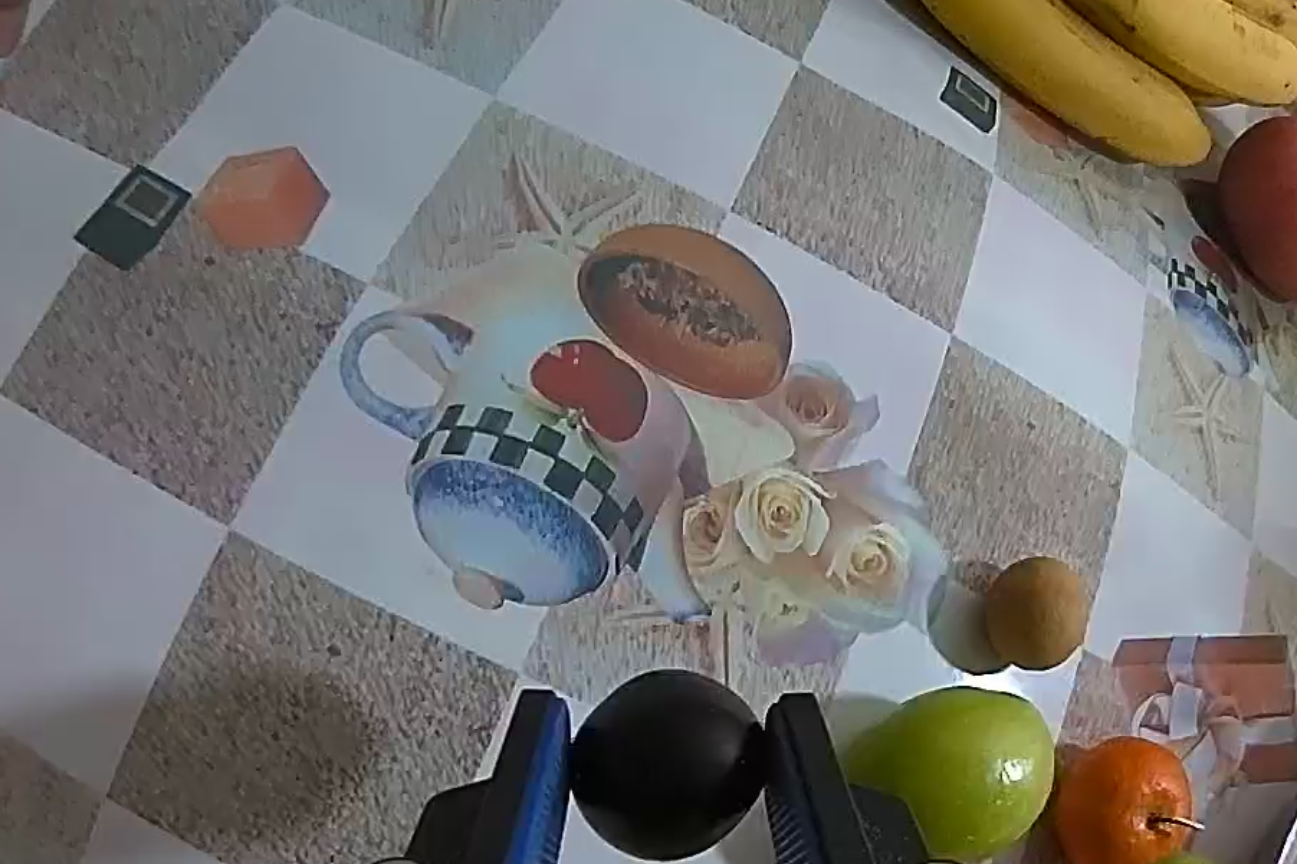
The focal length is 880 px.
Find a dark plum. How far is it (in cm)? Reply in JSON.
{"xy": [665, 765], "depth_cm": 11.3}
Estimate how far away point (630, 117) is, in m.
0.215
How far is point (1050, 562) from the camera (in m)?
0.195
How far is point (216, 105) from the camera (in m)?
0.185
